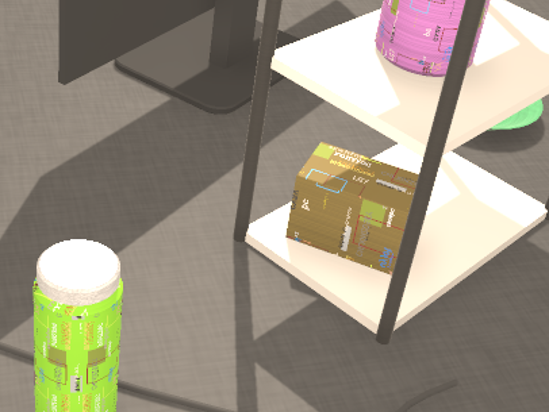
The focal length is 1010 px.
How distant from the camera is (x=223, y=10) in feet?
3.85

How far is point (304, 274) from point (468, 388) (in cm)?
18.1

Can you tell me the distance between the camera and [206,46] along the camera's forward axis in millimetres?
1250

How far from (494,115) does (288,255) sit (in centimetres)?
23.9

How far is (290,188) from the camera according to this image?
1052mm

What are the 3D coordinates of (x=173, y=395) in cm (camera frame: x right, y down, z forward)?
(-8.0, 15.0, 80.6)

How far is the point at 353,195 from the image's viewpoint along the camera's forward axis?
2.990 feet

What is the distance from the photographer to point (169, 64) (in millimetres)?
1204

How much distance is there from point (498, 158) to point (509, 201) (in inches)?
3.95

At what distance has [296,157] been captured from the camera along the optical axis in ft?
3.61

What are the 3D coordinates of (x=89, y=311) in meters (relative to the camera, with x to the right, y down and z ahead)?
(-0.123, 0.070, 0.677)

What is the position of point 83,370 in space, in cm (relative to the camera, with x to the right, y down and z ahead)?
(-13.3, 11.5, 70.7)

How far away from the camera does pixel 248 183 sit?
36.57 inches

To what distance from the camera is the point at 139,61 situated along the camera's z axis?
119.9 cm

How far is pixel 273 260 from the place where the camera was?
0.95 meters
